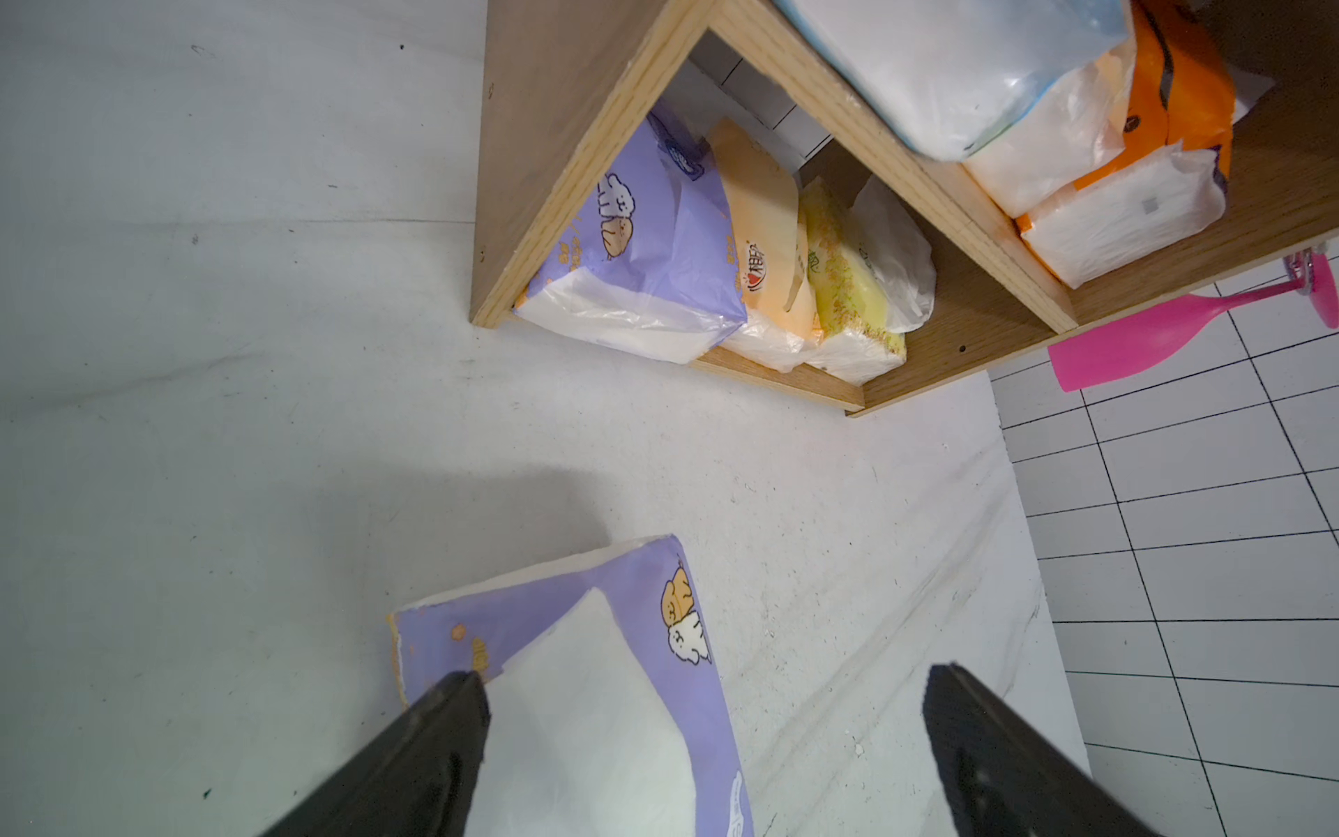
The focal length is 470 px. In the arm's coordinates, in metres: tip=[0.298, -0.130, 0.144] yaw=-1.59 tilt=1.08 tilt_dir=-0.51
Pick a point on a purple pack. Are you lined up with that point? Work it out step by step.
Purple pack: at (583, 640)
Where the gripper would land if lowered vertically: (562, 674)
Offset right in the picture ≈ 0.006 m
Offset up in the picture ≈ 0.008 m
Picture right, in the arm's axes = (cos(yaw), sin(yaw)) = (cos(-1.59), sin(-1.59)) = (-0.019, -1.000)
Picture up, in the arm's axes = (-sin(yaw), cos(yaw)) = (1.000, -0.019)
Move = offset right × picture right + offset up × picture up = 0.006 × (-0.019, -1.000) + 0.008 × (1.000, -0.019) = (0.008, -0.006) m
New position = tip + move = (0.298, -0.130) + (0.008, -0.006) = (0.306, -0.136) m
Length of the move = √(0.008² + (-0.006)²) = 0.010 m
Lined up (within 0.02 m)? 0.010 < 0.02, so yes
